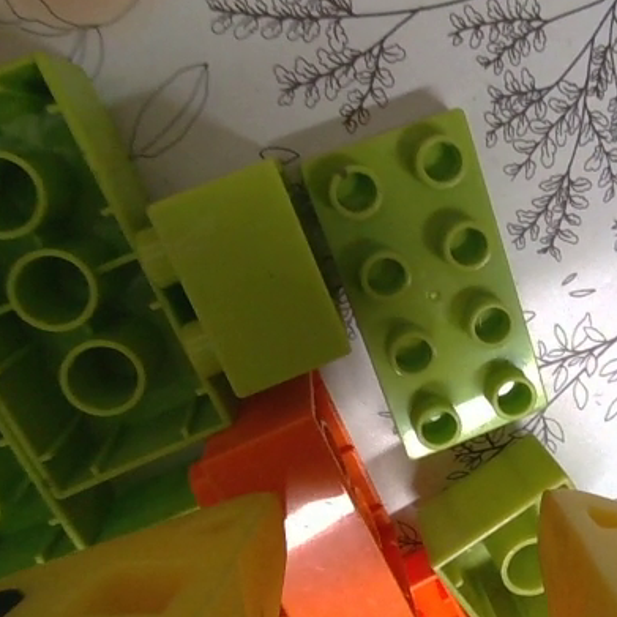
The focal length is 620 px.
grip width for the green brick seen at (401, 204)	3.0 centimeters.
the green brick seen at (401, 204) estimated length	6.1 centimeters.
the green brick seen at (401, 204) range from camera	11.1 centimeters.
